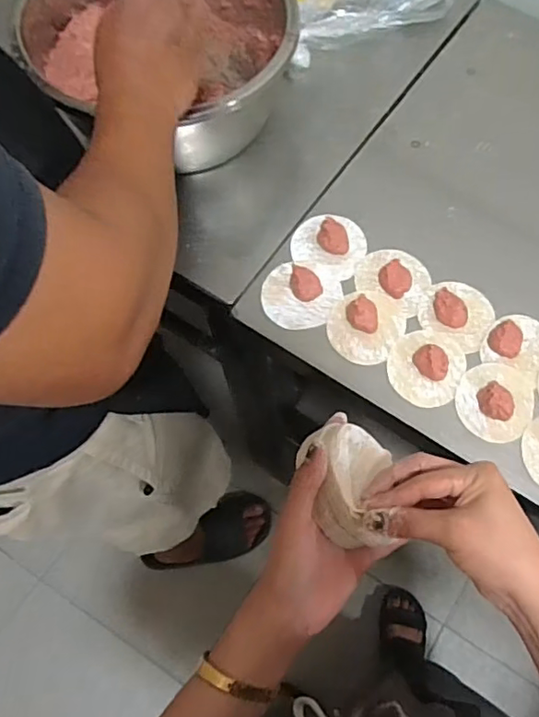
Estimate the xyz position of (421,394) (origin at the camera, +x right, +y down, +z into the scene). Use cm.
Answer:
(15.7, 3.7, 57.4)

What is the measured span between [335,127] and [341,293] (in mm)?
271

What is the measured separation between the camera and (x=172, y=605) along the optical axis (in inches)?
50.00

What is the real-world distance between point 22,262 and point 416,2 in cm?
70.3

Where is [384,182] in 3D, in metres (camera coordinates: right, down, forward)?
(0.140, -0.209, 0.693)

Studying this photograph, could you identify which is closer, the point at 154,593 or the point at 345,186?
the point at 345,186

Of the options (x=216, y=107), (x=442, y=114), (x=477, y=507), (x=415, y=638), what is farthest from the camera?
(x=415, y=638)

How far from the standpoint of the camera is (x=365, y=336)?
1.975 ft

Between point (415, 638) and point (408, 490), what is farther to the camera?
point (415, 638)

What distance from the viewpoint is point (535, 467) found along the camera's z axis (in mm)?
538

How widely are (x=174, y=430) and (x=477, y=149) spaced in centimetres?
51.4

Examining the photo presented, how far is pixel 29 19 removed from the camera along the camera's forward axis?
67.5 cm

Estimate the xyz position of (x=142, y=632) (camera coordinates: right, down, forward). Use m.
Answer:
(-0.275, 0.606, 1.269)

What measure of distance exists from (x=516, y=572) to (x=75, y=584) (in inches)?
44.74

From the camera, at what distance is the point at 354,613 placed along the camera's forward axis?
1.212m

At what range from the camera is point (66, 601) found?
1239mm

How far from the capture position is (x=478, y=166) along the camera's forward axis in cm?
70.4

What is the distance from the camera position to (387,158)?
695 millimetres

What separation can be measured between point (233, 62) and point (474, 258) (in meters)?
0.393

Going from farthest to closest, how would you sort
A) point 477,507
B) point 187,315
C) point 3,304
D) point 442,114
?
1. point 187,315
2. point 442,114
3. point 477,507
4. point 3,304

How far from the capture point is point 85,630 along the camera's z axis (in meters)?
1.232

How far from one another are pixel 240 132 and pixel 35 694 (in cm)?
117.8

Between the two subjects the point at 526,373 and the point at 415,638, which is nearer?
the point at 526,373
